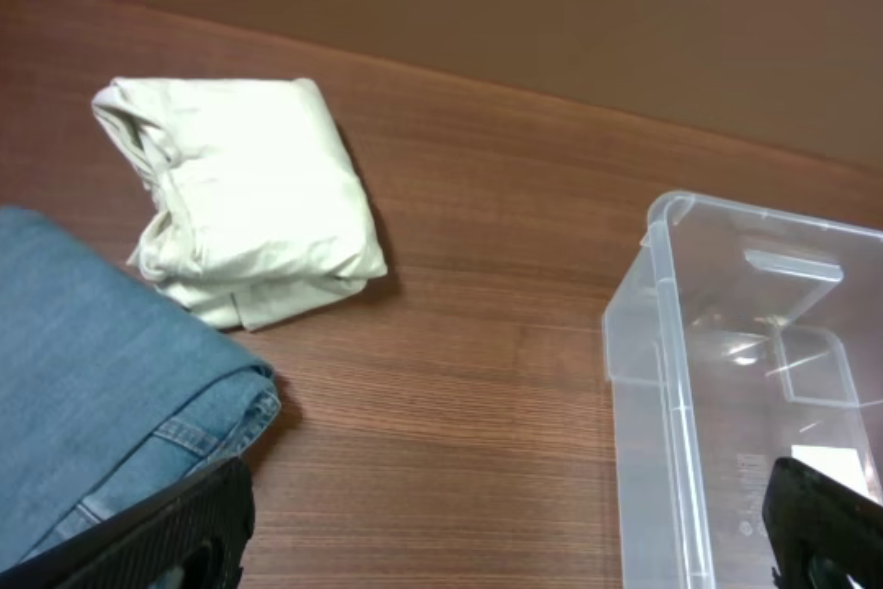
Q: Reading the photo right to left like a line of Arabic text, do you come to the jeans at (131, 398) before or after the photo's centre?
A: after
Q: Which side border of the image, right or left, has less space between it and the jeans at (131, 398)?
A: left
